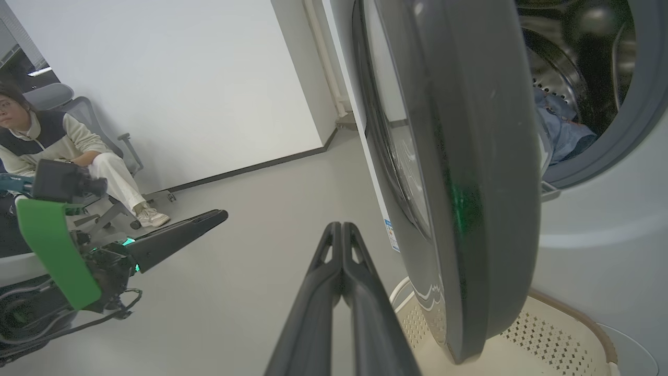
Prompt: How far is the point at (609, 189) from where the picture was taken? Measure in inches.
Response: About 10.1 inches.

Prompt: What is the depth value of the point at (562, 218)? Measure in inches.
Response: It's 12.1 inches away.

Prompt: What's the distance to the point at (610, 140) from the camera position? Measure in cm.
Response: Somewhere near 23.7 centimetres.

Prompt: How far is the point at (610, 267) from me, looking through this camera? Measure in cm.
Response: Looks like 27.4 centimetres.

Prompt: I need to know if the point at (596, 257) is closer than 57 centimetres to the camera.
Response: Yes

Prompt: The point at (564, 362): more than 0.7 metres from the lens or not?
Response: No

